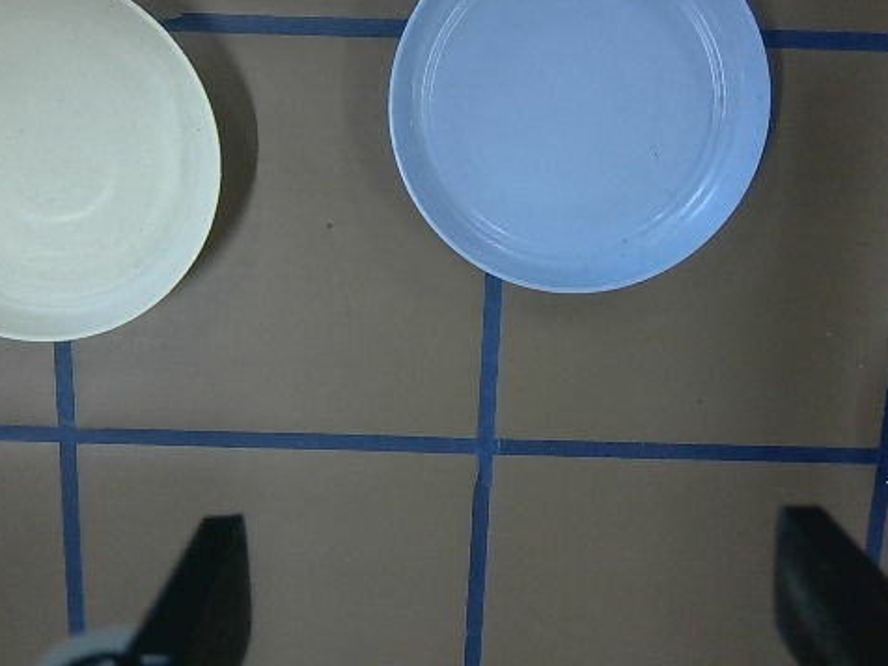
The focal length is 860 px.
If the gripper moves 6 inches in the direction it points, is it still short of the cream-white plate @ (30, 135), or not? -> yes
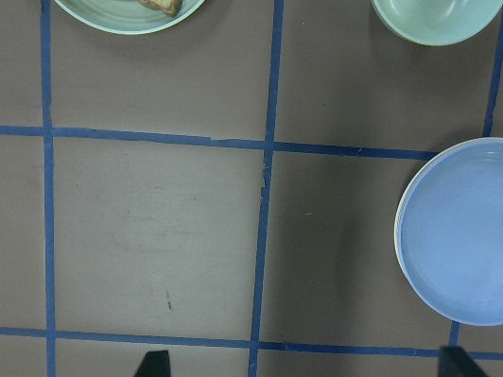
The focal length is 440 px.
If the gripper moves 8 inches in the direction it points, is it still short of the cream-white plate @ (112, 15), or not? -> yes
